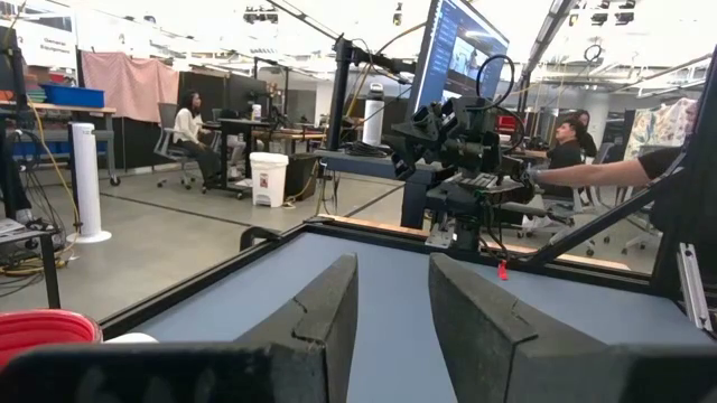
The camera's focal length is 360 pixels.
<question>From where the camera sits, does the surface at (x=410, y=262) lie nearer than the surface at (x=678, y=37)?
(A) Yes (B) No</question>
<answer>(A)</answer>
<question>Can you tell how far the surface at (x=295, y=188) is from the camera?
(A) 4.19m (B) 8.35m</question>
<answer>(A)</answer>
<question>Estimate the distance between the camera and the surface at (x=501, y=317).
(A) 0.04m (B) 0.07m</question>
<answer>(B)</answer>
